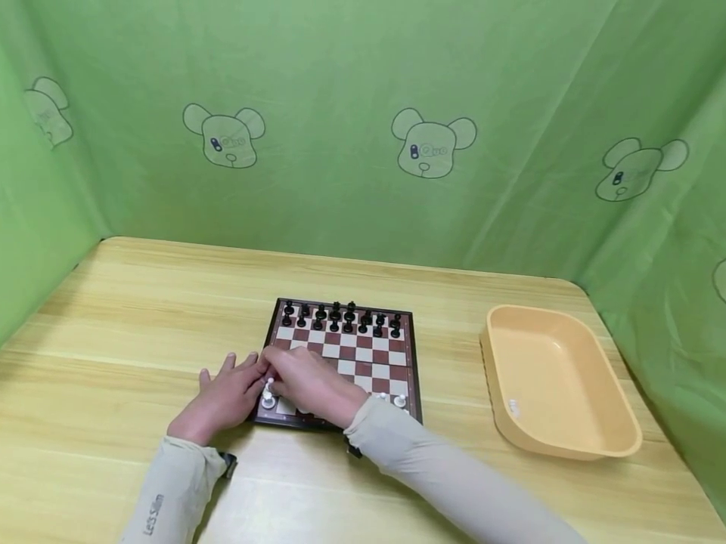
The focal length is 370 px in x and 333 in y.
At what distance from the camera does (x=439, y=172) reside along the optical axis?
61.0cm

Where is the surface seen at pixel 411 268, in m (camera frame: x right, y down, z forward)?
(0.098, -0.007, 0.772)

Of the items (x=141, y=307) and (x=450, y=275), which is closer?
(x=141, y=307)

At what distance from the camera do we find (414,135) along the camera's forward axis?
0.568 m

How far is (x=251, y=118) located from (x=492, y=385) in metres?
0.576

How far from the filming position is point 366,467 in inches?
18.41

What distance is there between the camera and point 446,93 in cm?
51.4

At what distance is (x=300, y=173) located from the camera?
2.021ft

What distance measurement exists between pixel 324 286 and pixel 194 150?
0.347m

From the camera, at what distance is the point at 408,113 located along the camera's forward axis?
541 mm

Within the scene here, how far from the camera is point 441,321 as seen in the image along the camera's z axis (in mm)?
682

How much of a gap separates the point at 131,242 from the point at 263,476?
586 mm

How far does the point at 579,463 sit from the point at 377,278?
1.393ft

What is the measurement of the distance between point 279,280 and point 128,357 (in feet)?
0.954

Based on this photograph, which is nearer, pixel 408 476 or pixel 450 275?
pixel 408 476

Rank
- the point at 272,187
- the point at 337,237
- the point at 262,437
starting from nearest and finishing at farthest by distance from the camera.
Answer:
1. the point at 262,437
2. the point at 272,187
3. the point at 337,237

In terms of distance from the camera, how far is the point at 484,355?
2.042 ft

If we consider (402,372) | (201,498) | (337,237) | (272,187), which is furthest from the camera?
(337,237)

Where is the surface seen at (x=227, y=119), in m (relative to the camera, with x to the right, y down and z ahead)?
(-0.203, -0.255, 0.528)

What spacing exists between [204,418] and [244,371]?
0.090 meters

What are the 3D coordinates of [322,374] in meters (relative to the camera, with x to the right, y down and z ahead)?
(-0.048, 0.134, 0.426)

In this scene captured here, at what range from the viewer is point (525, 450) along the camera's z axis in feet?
1.709
